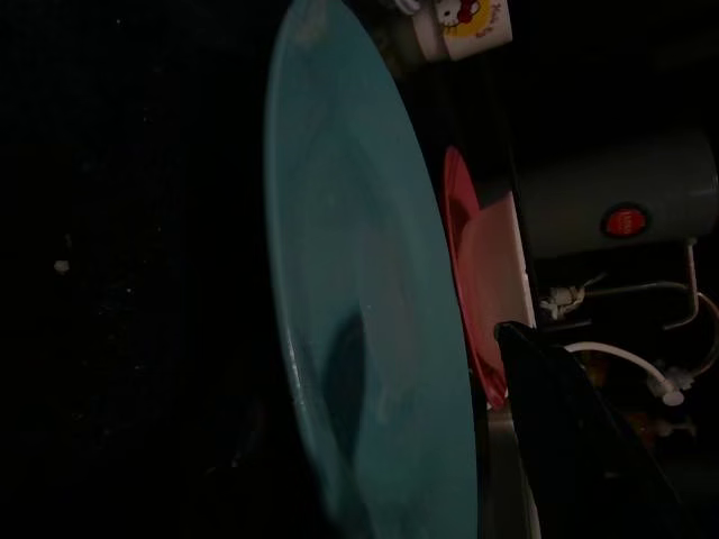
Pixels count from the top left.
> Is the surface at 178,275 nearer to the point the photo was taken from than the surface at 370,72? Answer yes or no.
yes
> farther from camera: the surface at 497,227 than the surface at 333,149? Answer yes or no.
yes
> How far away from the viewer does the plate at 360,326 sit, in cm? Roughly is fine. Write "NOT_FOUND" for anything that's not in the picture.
about 18 centimeters
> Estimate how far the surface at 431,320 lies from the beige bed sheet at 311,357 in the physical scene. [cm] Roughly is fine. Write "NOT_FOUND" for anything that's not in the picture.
NOT_FOUND
